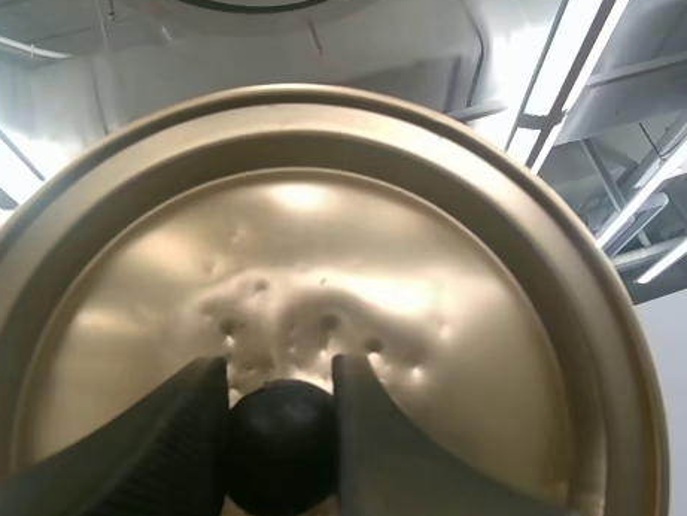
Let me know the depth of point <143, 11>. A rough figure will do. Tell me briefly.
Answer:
The z-distance from the camera to point <143, 11> is 5 ft.
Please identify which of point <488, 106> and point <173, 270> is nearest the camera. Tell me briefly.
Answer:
Of point <488, 106> and point <173, 270>, the lower depth value goes to point <173, 270>.
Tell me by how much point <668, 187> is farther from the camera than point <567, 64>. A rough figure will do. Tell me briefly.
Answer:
The depth of point <668, 187> exceeds that of point <567, 64> by 9 ft.
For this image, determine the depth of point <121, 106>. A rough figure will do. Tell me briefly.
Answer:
Measured from the camera, point <121, 106> is 7 ft away.
